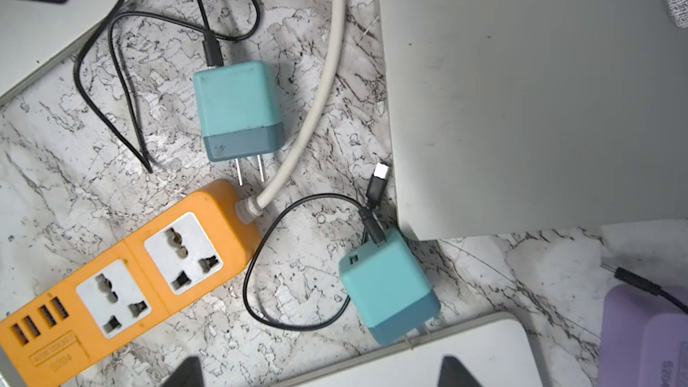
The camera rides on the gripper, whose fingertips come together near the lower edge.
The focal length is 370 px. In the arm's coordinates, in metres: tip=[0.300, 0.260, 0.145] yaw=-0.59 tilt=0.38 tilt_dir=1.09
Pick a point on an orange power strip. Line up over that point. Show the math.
Orange power strip: at (126, 285)
Spot straight below the gripper: (334, 238)
Gap right in the picture ~ -0.116 m
Gap up in the picture ~ -0.020 m
Picture right, in the arm's axes = (cos(yaw), sin(yaw)) = (cos(-0.59), sin(-0.59)) = (0.831, -0.556)
Picture up, in the arm's axes = (-sin(yaw), cos(yaw)) = (0.556, 0.831)
Move = gap right * picture right + gap up * picture up = -0.116 * (0.831, -0.556) + (-0.020) * (0.556, 0.831) = (-0.108, 0.048) m
Goal = tip + move = (0.300, 0.260) + (-0.108, 0.048) = (0.192, 0.308) m
Distance to move = sqrt((-0.108)**2 + 0.048**2) = 0.118 m
Lined up already (within 0.02 m)? 0.118 >= 0.02, so no
